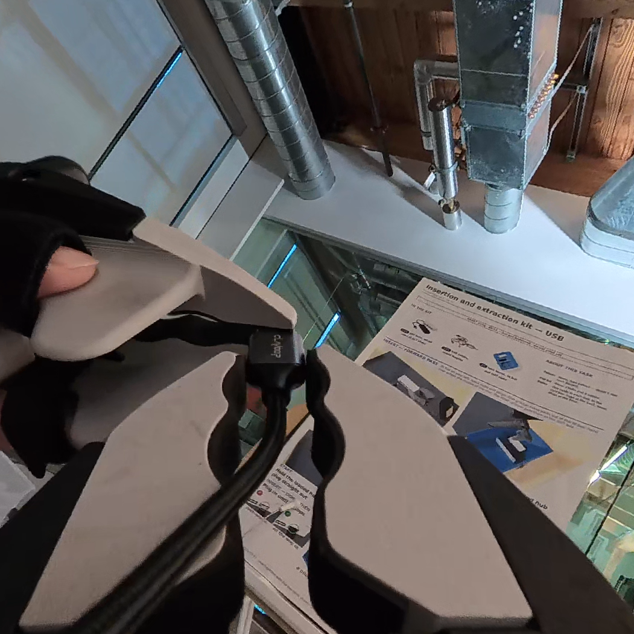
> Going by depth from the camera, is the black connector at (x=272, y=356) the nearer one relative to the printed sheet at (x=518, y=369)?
Yes
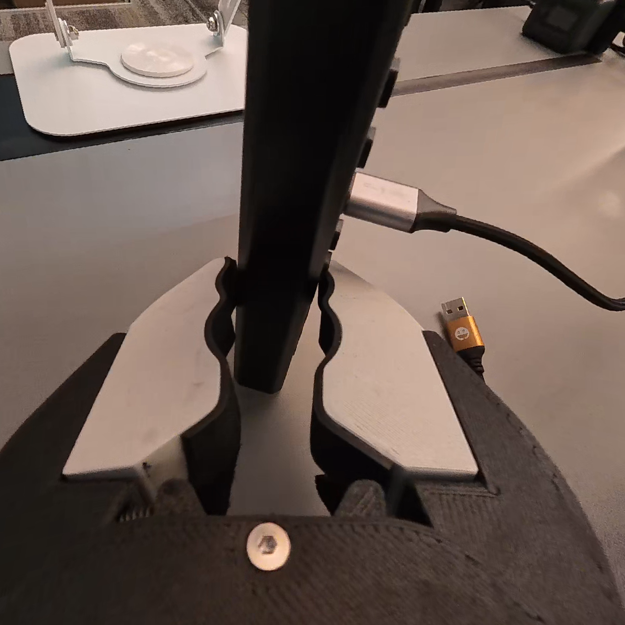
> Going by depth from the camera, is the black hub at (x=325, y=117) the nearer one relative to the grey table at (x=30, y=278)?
Yes
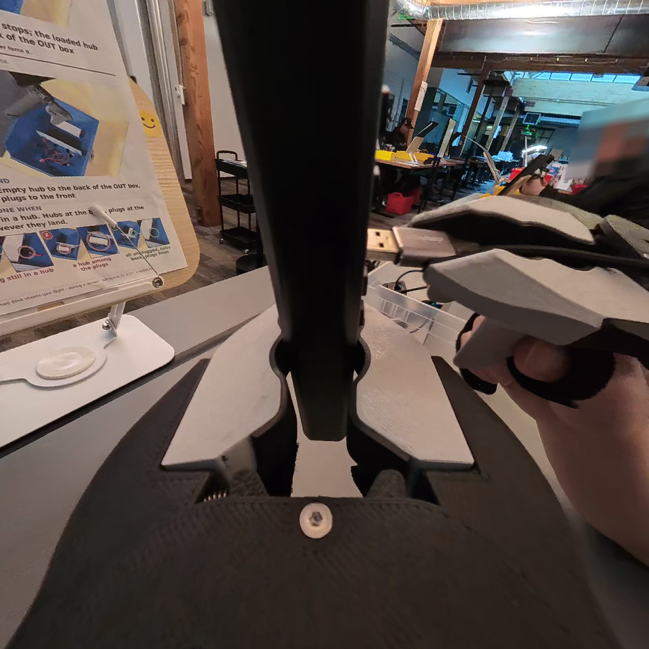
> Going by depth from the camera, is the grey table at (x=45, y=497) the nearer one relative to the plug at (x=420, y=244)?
No
